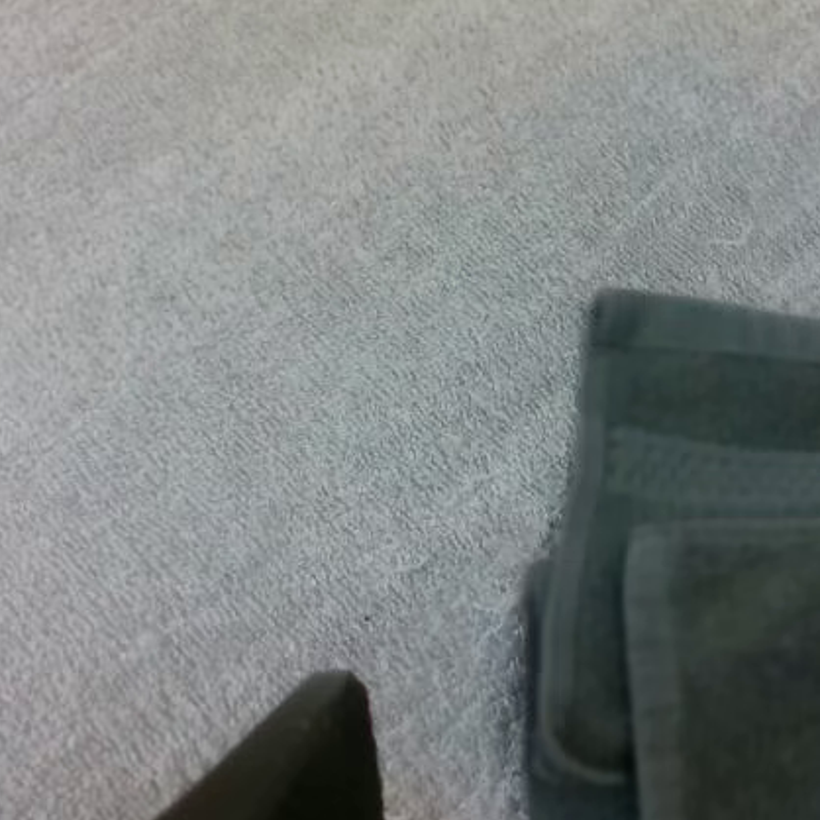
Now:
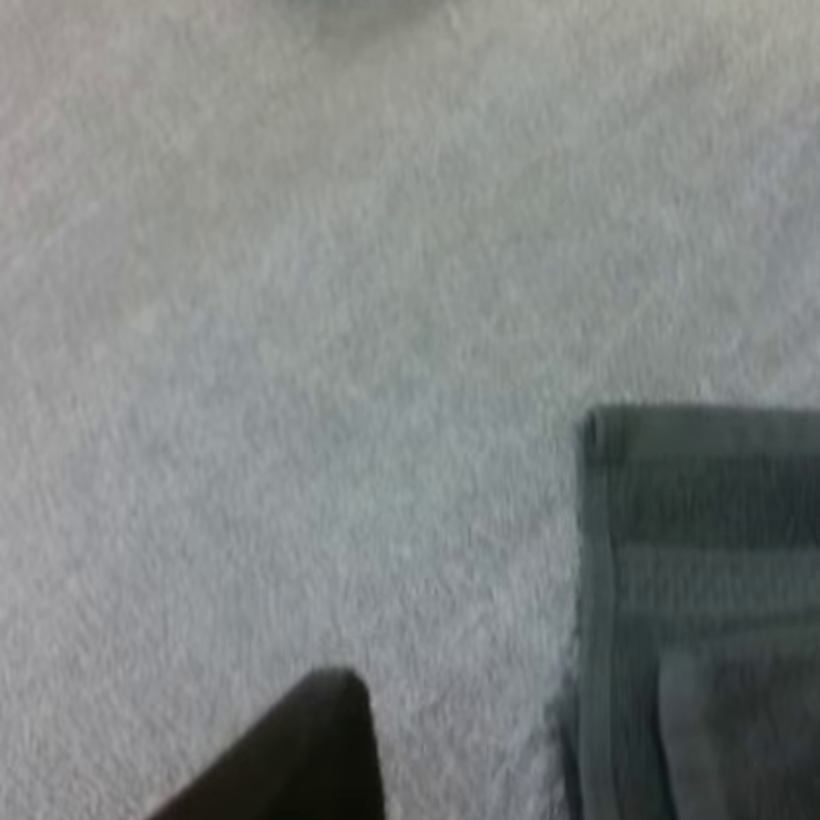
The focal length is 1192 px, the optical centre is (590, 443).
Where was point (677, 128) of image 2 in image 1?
[704, 16]
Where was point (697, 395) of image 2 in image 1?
[703, 285]
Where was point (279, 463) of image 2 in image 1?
[285, 322]
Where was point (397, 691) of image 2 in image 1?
[388, 552]
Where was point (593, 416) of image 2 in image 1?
[600, 299]
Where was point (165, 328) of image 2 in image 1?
[178, 179]
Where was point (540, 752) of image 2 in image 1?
[523, 620]
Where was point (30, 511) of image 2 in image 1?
[36, 350]
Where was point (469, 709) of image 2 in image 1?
[458, 572]
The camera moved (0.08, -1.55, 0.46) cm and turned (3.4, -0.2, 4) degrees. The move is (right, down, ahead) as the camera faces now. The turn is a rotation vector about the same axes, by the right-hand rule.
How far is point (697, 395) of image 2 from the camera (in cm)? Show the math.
Match in image 1: (703, 285)
Lens distortion: small
Corrected for the turn = (703, 285) rotated by (-3.4, 0.2, -4) degrees = (698, 349)
Shift in y = 349 - 395 = -46 px
Pixels from centre = 349 - 443 = -94 px
Depth = (focal length * move down - pixels from centre * move ahead) / shift = (1192 * (-1.55) - (-94) * 0.46) / (-46) = (-1847.6 - (-43.24)) / (-46) = -1804.36 / (-46) = 39.2 cm
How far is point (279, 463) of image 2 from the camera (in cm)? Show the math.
Match in image 1: (285, 322)
Lens distortion: small
Corrected for the turn = (285, 322) rotated by (-3.4, 0.2, -4) degrees = (285, 414)
Shift in y = 414 - 463 = -49 px
Pixels from centre = 414 - 443 = -29 px
Depth = (focal length * move down - pixels from centre * move ahead) / shift = (1192 * (-1.55) - (-29) * 0.46) / (-49) = (-1847.6 - (-13.34)) / (-49) = -1834.26 / (-49) = 37.4 cm
